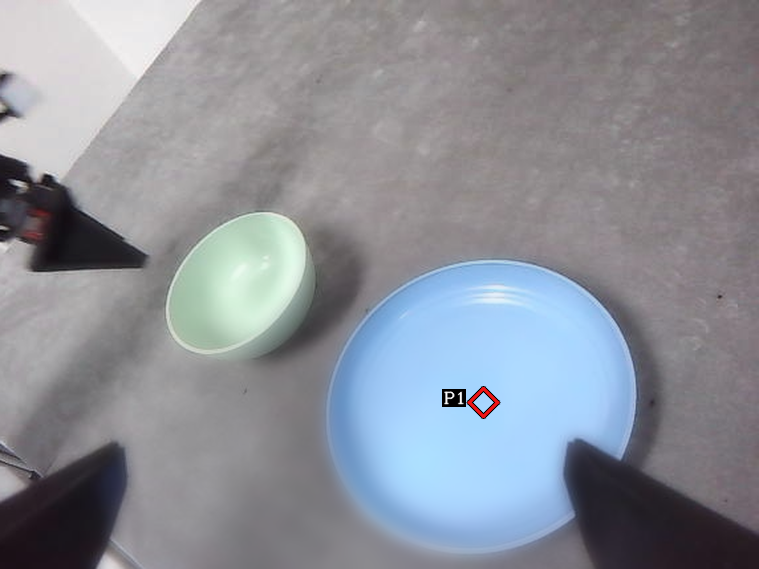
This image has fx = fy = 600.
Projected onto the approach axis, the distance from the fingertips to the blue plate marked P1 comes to 24.7 cm.
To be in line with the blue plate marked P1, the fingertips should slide 9.2 cm right.
